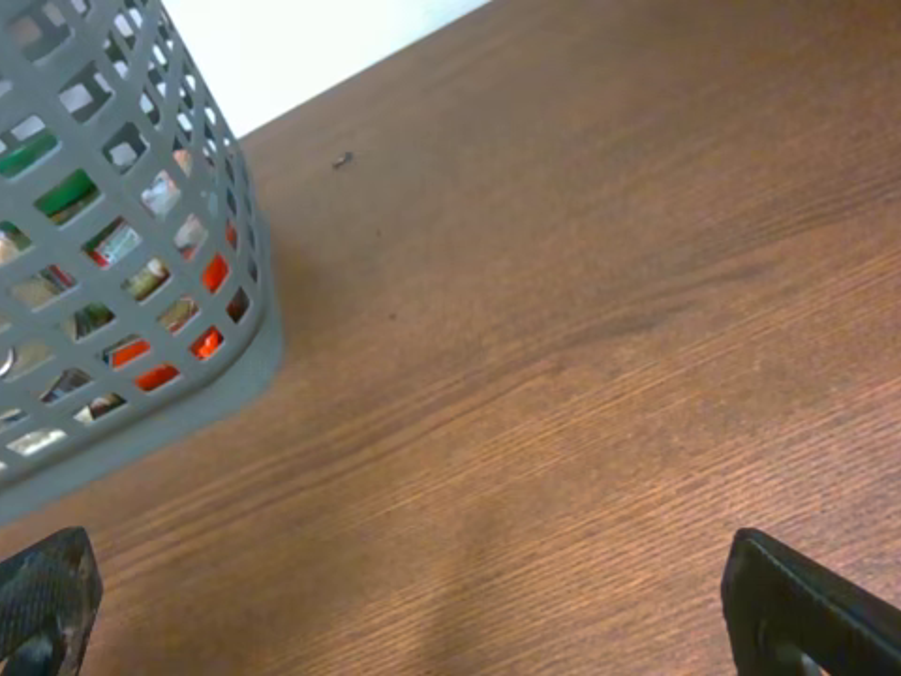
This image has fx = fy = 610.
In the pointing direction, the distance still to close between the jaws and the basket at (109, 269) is 17 centimeters.
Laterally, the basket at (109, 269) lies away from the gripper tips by 13 centimeters left.
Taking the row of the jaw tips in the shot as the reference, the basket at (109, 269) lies above it.
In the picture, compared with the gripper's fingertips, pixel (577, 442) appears higher.
